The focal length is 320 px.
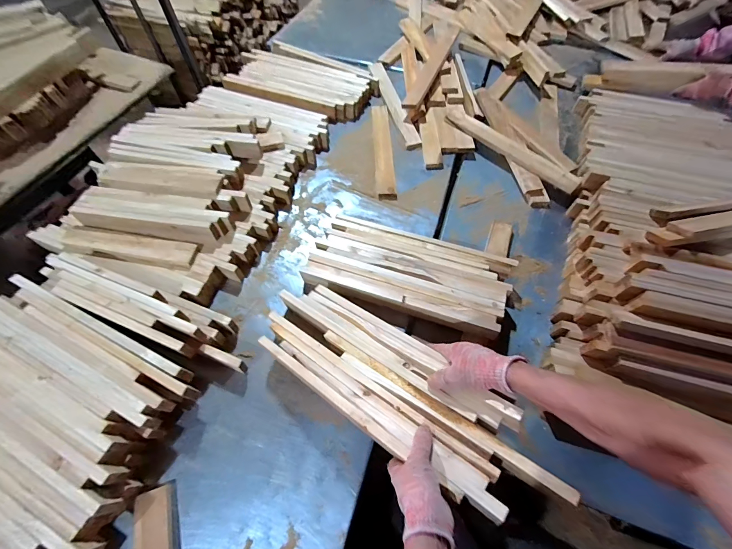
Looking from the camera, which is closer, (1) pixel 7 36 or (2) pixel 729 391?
(2) pixel 729 391

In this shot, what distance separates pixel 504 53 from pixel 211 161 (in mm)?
1237

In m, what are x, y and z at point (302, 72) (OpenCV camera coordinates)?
(-0.242, -0.773, 1.238)

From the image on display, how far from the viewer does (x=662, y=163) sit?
3.601 feet

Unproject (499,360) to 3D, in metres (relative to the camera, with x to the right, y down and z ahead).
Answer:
(0.215, 0.139, 0.520)

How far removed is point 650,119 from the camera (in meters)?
1.144

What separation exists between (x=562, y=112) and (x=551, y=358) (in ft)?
3.376

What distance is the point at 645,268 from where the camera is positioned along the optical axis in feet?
2.377

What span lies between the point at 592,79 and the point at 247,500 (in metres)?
1.772

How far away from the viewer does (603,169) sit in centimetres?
101.2

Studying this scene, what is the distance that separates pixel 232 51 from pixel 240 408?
2.132 m

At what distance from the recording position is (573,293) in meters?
0.848

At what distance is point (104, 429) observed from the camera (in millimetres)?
584

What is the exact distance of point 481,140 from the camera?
1.120 m

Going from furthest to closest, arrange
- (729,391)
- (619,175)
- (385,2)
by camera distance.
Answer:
(385,2)
(619,175)
(729,391)

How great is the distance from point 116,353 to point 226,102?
35.43 inches

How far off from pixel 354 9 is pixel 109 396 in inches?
76.45

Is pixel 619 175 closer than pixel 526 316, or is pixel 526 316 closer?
pixel 526 316

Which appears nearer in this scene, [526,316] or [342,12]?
[526,316]

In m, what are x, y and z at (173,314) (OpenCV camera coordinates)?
(-0.415, 0.087, 0.699)

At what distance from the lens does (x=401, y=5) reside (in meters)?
1.573

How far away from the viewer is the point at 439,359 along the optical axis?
589mm

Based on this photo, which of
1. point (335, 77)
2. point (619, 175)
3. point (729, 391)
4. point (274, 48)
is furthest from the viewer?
point (274, 48)
